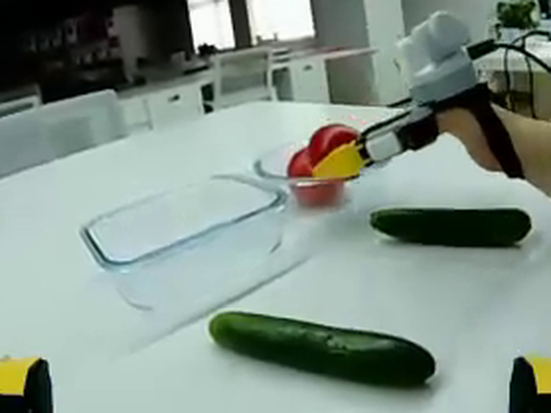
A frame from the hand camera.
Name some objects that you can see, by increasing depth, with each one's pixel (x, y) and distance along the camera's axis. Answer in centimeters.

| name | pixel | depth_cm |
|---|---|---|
| green cucumber | [370, 358] | 22.3 |
| clear glass bowl | [188, 251] | 34.1 |
| green cucumber | [419, 226] | 37.8 |
| red tomato | [326, 139] | 43.9 |
| clear glass bowl | [311, 194] | 51.2 |
| white chair | [239, 78] | 288.5 |

